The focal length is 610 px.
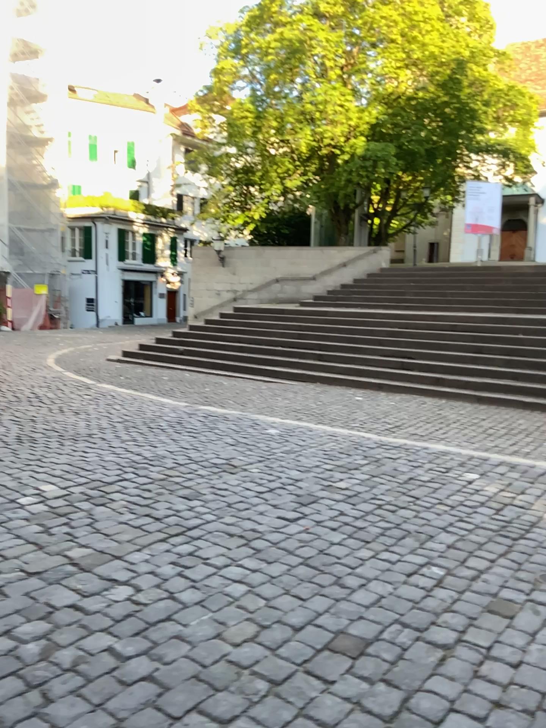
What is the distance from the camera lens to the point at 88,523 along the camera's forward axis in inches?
139

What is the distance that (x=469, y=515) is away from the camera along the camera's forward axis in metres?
3.97

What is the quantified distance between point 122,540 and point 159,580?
55 centimetres

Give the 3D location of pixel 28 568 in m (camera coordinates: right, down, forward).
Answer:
(-1.16, 1.02, 2.89)

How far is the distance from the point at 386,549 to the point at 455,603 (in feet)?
2.11

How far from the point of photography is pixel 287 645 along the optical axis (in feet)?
7.50

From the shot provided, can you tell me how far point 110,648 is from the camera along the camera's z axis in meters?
2.21

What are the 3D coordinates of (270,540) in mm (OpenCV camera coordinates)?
(-10, 1022, 3355)

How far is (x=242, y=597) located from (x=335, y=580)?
485 millimetres

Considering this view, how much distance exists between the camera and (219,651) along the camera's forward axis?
2.23 metres

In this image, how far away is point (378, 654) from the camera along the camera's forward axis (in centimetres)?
225

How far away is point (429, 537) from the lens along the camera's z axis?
11.5 feet

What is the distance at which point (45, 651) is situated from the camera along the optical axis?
2.18 meters

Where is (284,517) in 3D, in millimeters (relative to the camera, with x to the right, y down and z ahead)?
(78, 1005, 3764)

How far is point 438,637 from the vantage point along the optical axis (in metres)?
2.38
